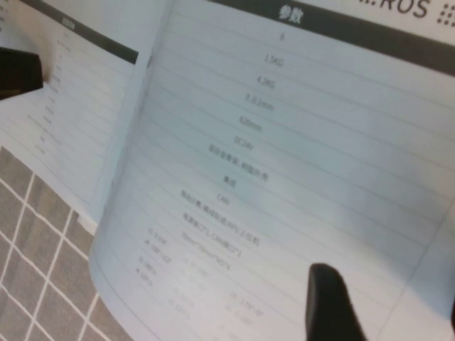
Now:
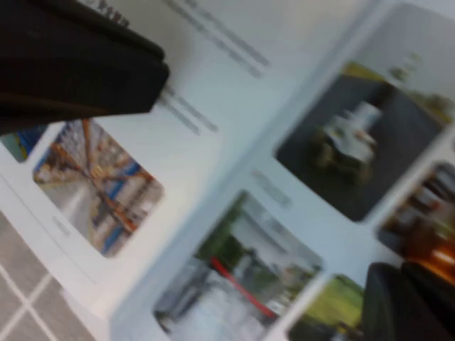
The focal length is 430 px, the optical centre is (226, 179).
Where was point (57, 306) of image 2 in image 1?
[76, 230]
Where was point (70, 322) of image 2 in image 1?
[85, 237]
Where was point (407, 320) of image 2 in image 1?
on the gripper
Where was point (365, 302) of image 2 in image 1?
on the gripper
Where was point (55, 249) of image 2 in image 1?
[65, 192]
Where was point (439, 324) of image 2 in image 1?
on the gripper
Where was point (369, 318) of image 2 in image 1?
on the gripper
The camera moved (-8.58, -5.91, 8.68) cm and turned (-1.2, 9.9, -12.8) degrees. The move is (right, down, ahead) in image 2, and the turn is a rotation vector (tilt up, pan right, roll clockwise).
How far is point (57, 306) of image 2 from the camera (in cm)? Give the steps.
Same point in image 1: (76, 230)
Lens distortion: small
With the camera's turn undone = (76, 230) rotated by (1.2, -9.9, 12.8) degrees = (-20, 179)
Shift in y = 179 − 306 = -127 px
Pixels from centre = 179 − 179 = 0 px
Depth = (focal length × move down − pixels from centre × move ahead) / shift = (430 × (-5.91) − 0 × 8.68) / (-127) = (-2541.3 − 0) / (-127) = -2541.3 / (-127) = 20.0 cm
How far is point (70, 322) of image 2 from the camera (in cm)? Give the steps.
Same point in image 1: (85, 237)
Lens distortion: small
With the camera's turn undone = (85, 237) rotated by (1.2, -9.9, 12.8) degrees = (-12, 188)
Shift in y = 188 − 322 = -134 px
Pixels from centre = 188 − 179 = 9 px
Depth = (focal length × move down − pixels from centre × move ahead) / shift = (430 × (-5.91) − 9 × 8.68) / (-134) = (-2541.3 − 78.12) / (-134) = -2619.42 / (-134) = 19.5 cm
